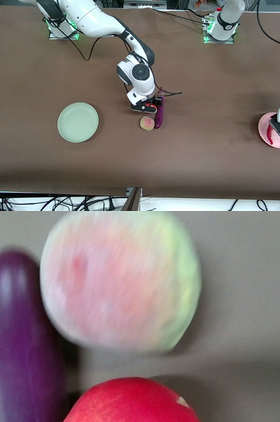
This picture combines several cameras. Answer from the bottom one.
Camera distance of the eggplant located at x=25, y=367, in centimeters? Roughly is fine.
17 cm
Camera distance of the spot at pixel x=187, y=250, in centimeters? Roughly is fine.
14 cm
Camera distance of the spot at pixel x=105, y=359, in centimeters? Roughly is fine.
20 cm
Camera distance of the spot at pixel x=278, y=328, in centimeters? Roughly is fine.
18 cm
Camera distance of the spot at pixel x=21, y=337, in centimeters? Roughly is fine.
17 cm
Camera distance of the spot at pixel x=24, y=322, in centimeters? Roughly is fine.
16 cm
